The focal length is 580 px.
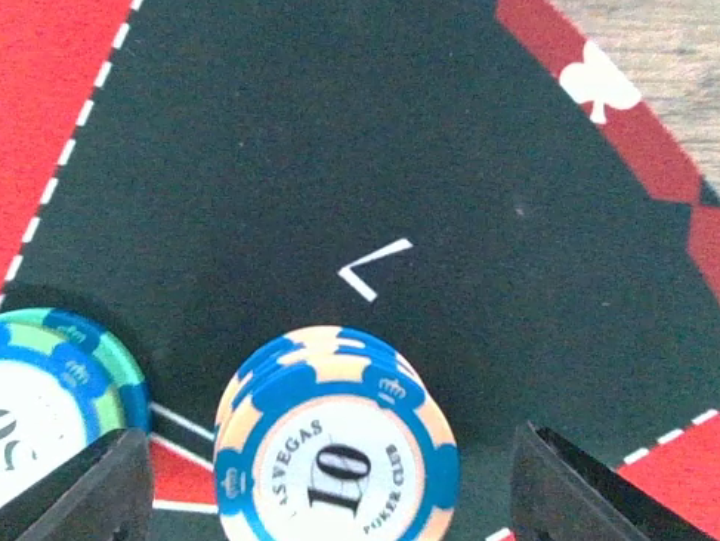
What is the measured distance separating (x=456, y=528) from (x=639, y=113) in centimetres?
8.6

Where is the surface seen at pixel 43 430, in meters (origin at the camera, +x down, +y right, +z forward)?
(0.027, -0.054, 0.094)

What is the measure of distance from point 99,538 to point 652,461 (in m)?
0.099

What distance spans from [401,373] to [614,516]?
37mm

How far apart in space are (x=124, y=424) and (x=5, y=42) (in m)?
0.071

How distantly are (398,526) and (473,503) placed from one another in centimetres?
2.2

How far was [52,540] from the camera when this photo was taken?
0.206 feet

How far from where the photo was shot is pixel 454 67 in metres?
0.106

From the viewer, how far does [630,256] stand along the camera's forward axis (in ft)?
0.369

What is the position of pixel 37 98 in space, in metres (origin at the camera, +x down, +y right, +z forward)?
(-0.031, -0.057, 0.097)

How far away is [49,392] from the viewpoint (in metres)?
0.094

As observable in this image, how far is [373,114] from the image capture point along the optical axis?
10.5cm

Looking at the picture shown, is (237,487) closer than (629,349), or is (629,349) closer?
(237,487)

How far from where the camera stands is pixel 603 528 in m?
0.067

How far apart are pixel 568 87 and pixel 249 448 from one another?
8.6cm

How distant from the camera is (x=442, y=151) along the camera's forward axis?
0.107 m

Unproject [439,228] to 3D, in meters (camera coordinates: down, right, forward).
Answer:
(-0.008, 0.015, 0.107)

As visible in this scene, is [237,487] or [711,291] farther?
[711,291]

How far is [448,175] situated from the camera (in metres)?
0.107

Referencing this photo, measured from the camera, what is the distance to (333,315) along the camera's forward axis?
0.347ft
